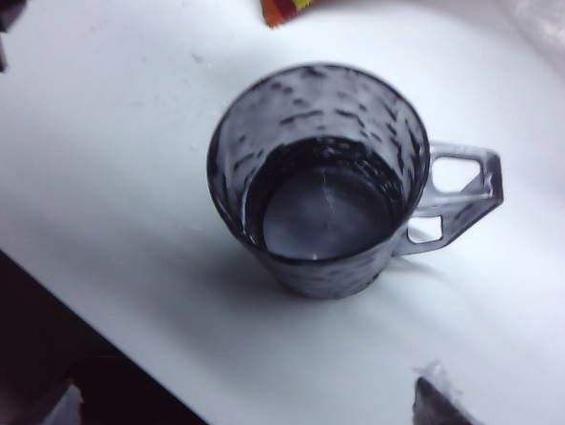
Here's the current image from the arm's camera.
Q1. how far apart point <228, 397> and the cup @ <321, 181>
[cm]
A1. about 12.2 cm

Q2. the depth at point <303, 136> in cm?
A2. about 20.5 cm

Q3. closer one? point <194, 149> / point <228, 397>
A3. point <228, 397>

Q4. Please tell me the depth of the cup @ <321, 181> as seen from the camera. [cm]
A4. about 23.9 cm

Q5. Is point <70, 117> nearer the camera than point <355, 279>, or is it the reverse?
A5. point <355, 279>

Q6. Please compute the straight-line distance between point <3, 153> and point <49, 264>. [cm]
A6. about 8.9 cm

